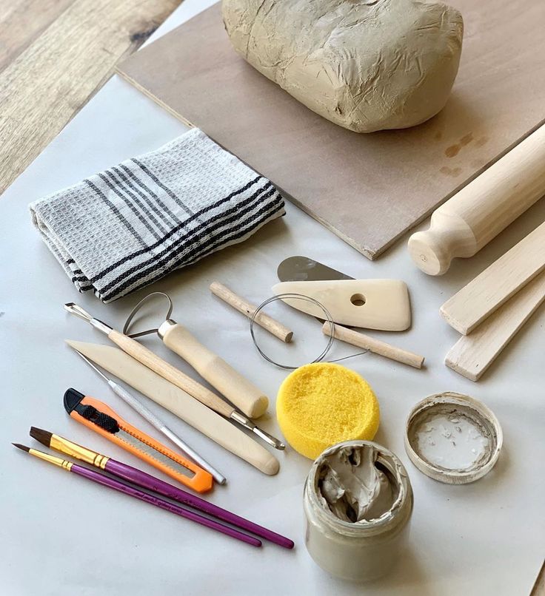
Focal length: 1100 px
How wide do my fingers need to spread to hold the purple-handled paintbrush at column 152, row 484 (m)? Just the number.
0.010
Which is largest, the orange utility knife or the wooden carving tool at column 172, row 375?
wooden carving tool
the glass jar of clay slip how wide
Give it in m. Just the number.
0.066
what is distance of the orange utility knife to the camera
Give it in m. Just the number.
0.787
